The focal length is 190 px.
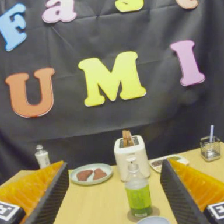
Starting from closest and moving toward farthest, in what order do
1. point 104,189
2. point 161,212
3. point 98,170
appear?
point 161,212
point 104,189
point 98,170

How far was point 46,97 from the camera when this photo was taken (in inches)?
38.74

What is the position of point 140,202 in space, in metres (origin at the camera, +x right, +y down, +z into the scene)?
(0.071, 0.271, 0.426)

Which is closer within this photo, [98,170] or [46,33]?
[98,170]

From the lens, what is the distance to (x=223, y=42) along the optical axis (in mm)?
968

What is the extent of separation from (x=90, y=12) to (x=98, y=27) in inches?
5.36

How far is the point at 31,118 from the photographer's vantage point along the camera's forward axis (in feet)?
3.200

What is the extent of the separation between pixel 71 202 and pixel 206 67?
105.2cm

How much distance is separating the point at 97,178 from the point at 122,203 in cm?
22.9

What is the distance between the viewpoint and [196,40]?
38.48 inches

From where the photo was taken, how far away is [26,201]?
0.086 metres

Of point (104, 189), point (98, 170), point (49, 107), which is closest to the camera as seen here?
point (104, 189)

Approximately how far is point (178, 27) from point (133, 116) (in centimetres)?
67.8

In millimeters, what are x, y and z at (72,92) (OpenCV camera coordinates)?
(-212, -118, 994)

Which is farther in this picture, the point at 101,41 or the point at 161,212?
the point at 101,41

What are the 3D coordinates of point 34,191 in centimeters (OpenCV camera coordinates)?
(-4.7, 5.7, 9.9)

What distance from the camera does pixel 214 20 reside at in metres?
0.968

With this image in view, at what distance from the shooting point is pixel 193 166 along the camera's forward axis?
709mm

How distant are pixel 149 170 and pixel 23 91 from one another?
803 mm

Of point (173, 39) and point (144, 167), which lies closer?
point (144, 167)

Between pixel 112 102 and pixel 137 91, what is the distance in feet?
0.495

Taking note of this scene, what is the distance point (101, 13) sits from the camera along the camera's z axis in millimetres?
988

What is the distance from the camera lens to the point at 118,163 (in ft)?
2.326
